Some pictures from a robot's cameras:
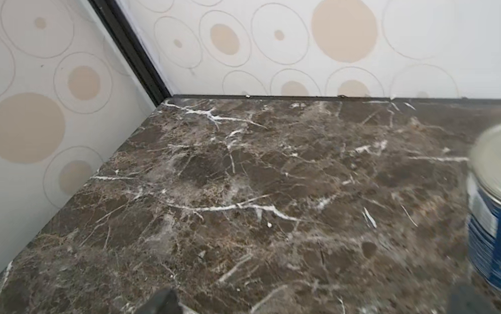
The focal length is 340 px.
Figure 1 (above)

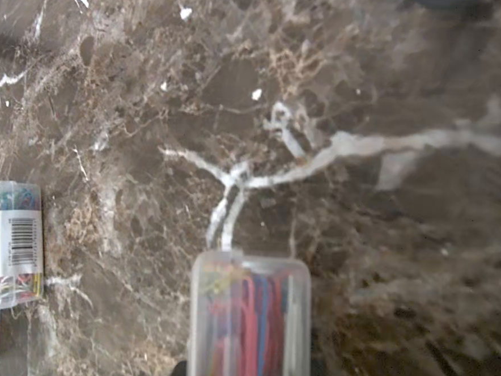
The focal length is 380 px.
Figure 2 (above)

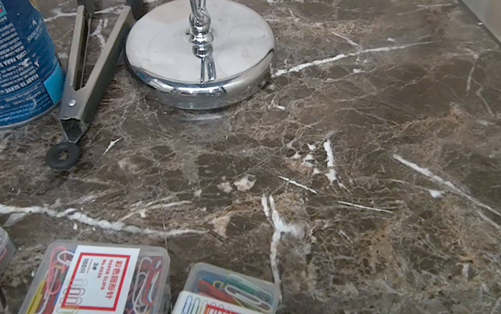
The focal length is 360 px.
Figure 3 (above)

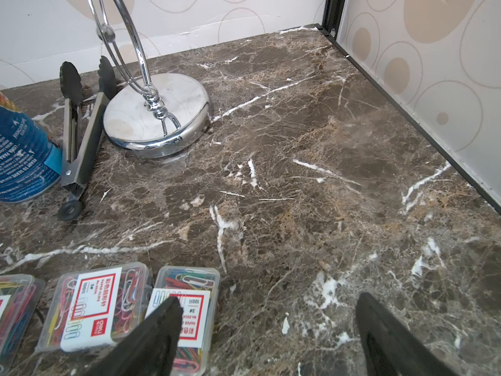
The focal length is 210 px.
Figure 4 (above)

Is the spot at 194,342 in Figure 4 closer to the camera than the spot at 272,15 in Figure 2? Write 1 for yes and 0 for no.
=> 0
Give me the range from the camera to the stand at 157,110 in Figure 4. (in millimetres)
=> 295 mm
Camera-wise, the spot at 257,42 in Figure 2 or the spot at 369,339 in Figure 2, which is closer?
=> the spot at 369,339 in Figure 2
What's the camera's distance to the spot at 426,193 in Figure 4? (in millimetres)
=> 224 mm
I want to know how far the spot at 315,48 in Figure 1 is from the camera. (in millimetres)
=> 524 mm
